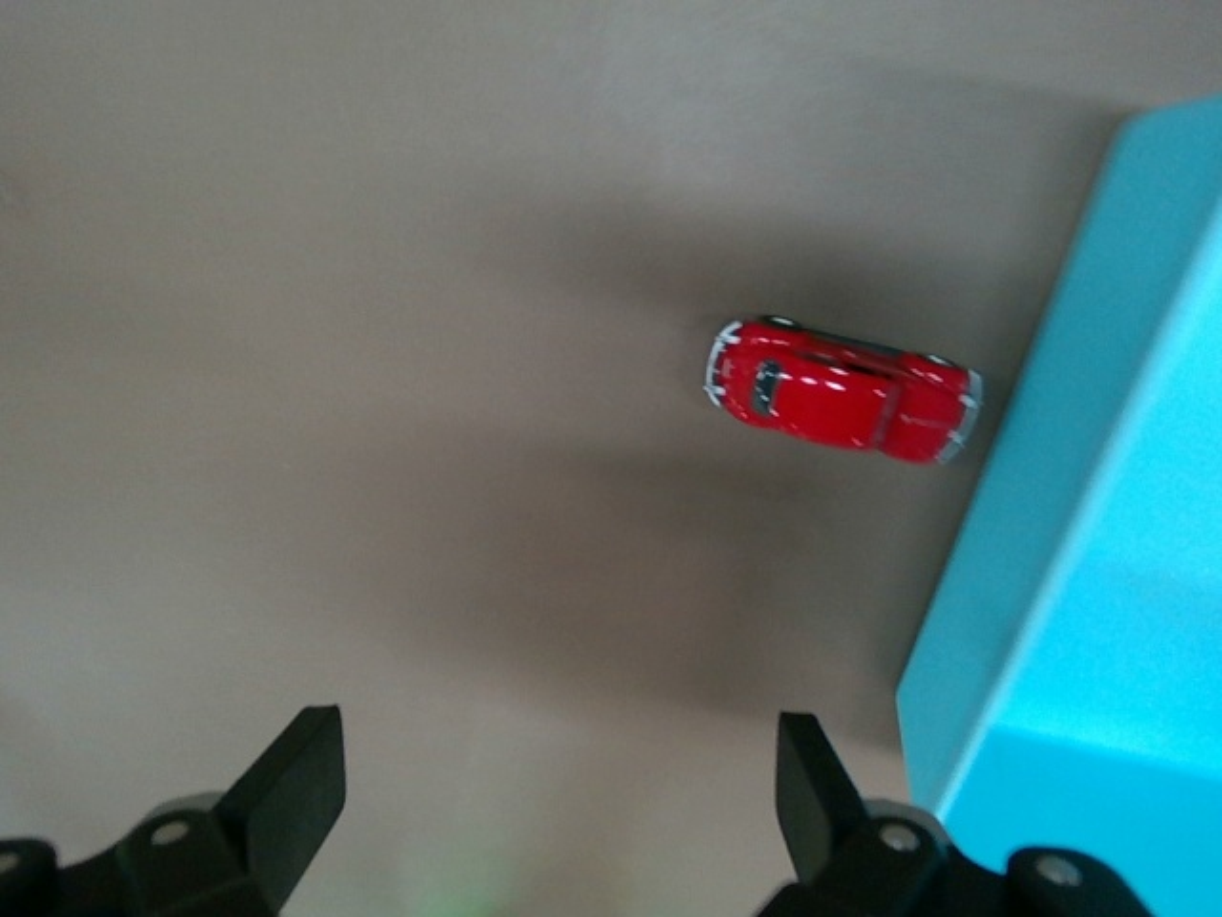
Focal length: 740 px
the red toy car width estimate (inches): 1.8
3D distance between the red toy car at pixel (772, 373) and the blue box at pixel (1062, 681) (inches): 9.5
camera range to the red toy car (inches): 11.9
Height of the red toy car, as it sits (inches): 1.6
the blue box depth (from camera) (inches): 15.1
